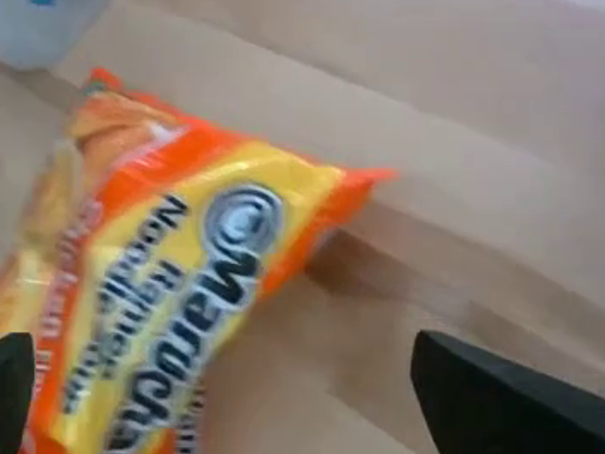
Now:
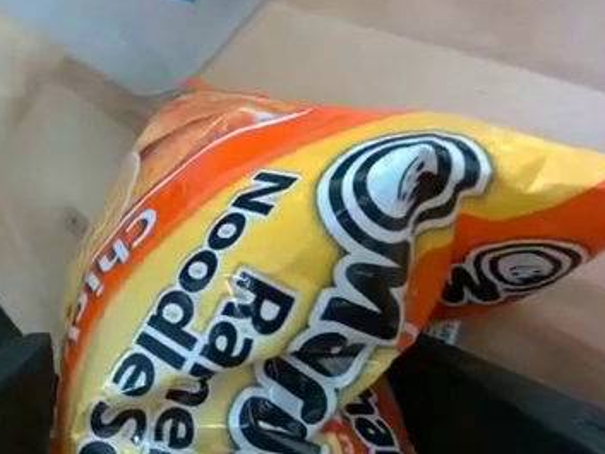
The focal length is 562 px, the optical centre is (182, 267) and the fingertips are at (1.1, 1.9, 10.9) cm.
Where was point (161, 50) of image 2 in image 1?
[31, 36]
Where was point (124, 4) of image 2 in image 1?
out of view
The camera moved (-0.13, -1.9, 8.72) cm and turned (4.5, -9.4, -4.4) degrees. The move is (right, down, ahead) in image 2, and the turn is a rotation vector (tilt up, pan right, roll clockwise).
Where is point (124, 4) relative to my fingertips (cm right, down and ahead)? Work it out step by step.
In image 1: out of view, so can't triangulate
Depth ≈ 15.2 cm
Right of the camera = (x − centre x) × depth / focal length = (124 − 182) × 15.2 / 562 = -1.6 cm
Down from the camera = (y − centre y) × depth / focal length = (4 − 267) × 15.2 / 562 = -7.1 cm
From the fingertips = (right, down, depth) − fingertips = (-1.6, -7.1, 15.2) − (1.1, 1.9, 10.9) = (-2.7, -9.0, 4.3) cm
Between the fingers? no
